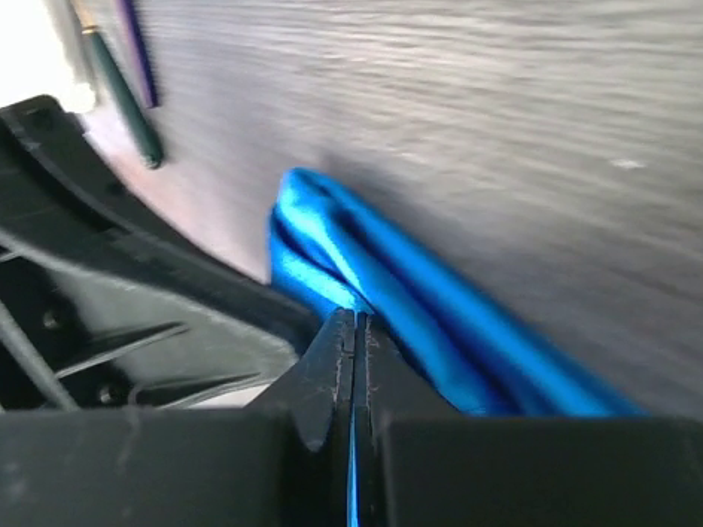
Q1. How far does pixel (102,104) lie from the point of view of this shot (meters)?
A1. 0.422

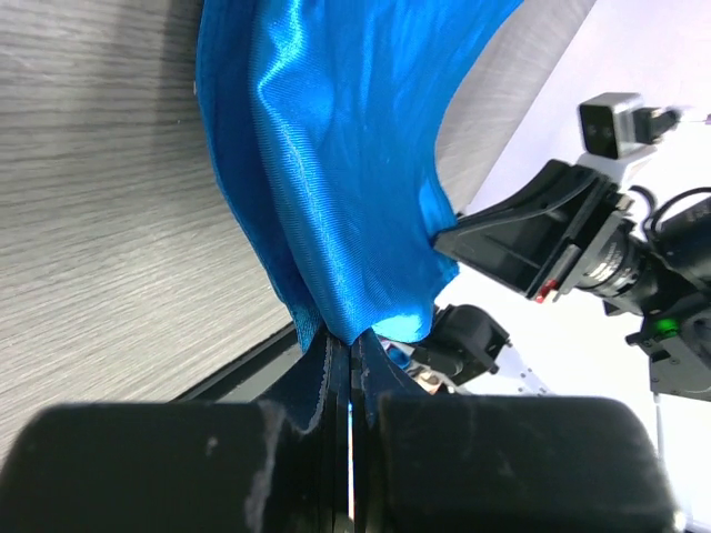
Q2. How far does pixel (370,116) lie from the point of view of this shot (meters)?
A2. 0.211

